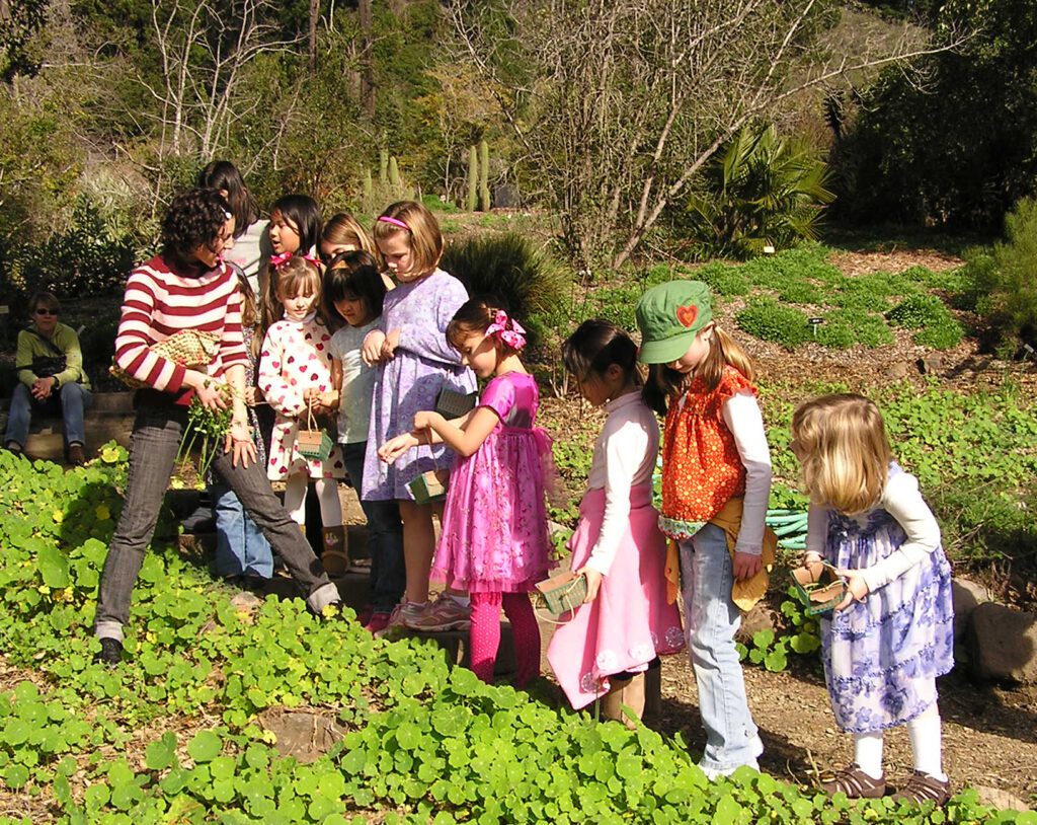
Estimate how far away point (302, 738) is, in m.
3.688
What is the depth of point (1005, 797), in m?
3.232
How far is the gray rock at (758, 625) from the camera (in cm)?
480.1
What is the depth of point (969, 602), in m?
4.949
